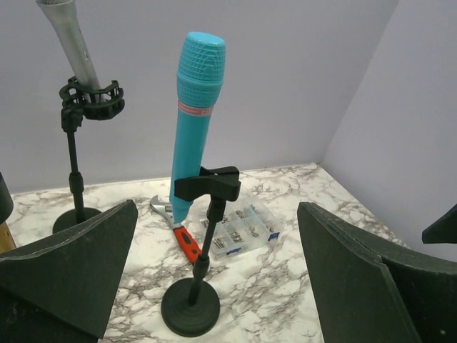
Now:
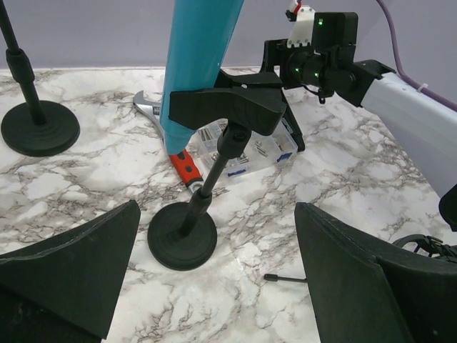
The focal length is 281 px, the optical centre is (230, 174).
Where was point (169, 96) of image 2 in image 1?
[174, 182]
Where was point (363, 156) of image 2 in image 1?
hidden
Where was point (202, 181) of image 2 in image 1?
hidden
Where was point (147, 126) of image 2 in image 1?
[160, 221]
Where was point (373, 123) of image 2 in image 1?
[352, 205]
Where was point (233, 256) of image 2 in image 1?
[235, 323]
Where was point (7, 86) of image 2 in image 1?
[58, 199]
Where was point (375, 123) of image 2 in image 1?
[354, 205]
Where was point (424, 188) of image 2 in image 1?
hidden
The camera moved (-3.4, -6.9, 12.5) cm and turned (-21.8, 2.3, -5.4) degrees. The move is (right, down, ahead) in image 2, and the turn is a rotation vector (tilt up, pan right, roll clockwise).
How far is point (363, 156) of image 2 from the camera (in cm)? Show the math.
In image 1: hidden, so can't triangulate
Depth ≈ 70.0 cm
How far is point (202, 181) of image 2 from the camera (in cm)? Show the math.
In image 1: hidden, so can't triangulate
Depth ≈ 50.4 cm
